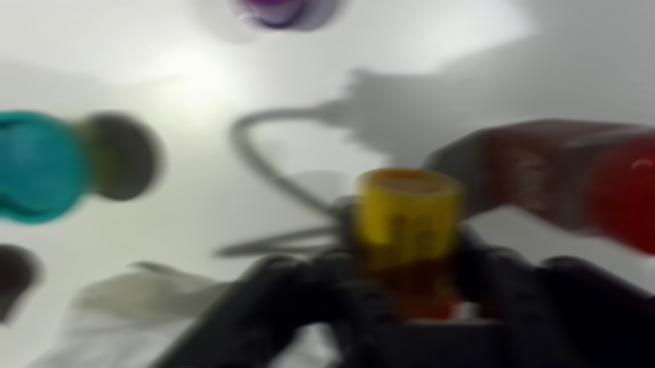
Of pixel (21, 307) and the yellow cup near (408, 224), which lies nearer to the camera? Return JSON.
{"estimate": "yellow cup near (408, 224)"}
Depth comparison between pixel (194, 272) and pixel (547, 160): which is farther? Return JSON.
{"estimate": "pixel (194, 272)"}
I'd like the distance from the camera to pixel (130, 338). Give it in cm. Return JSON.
{"estimate_cm": 18.6}
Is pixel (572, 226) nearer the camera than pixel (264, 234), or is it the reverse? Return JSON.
{"estimate": "pixel (572, 226)"}
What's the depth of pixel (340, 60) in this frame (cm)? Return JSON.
{"estimate_cm": 22.0}
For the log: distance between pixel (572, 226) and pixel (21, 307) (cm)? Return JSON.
{"estimate_cm": 32.1}
